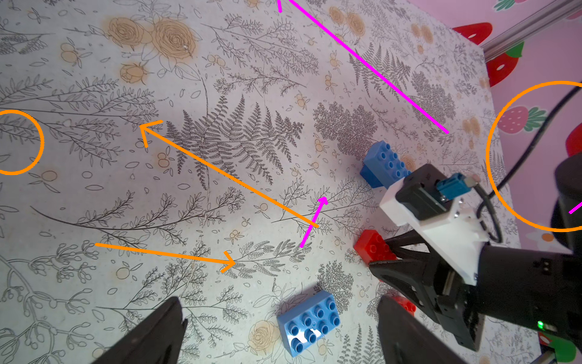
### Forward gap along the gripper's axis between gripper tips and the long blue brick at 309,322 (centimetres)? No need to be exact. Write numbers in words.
Six centimetres.

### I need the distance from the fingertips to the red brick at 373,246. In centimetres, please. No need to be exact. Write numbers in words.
Twenty centimetres.

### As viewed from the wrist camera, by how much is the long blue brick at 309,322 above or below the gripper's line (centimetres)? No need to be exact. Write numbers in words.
Twelve centimetres down.

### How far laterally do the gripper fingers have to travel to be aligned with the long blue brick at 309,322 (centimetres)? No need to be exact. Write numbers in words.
Three centimetres to the right.

